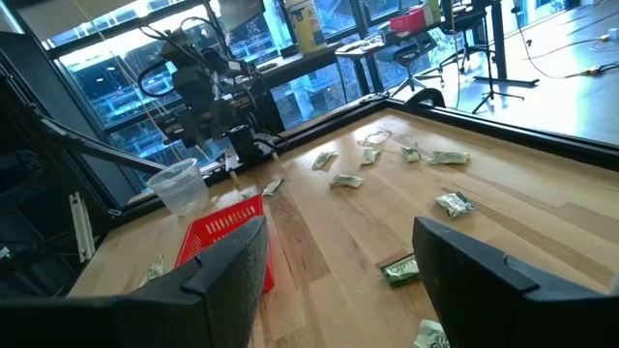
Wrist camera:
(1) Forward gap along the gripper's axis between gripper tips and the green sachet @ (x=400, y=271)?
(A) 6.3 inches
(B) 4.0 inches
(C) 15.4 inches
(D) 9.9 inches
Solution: A
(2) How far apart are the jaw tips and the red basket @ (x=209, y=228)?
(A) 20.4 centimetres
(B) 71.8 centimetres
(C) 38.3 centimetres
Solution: C
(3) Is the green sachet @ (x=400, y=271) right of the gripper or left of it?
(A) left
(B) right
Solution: B
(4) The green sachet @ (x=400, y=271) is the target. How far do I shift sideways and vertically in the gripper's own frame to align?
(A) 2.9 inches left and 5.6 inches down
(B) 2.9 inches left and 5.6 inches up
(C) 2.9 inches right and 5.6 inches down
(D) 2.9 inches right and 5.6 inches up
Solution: C
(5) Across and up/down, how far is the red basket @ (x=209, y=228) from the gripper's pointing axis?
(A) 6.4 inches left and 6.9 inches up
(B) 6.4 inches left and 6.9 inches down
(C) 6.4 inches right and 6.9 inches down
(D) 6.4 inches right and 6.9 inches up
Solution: B
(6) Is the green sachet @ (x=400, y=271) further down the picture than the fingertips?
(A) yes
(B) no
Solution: A
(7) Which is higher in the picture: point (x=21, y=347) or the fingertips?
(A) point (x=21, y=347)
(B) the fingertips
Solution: B
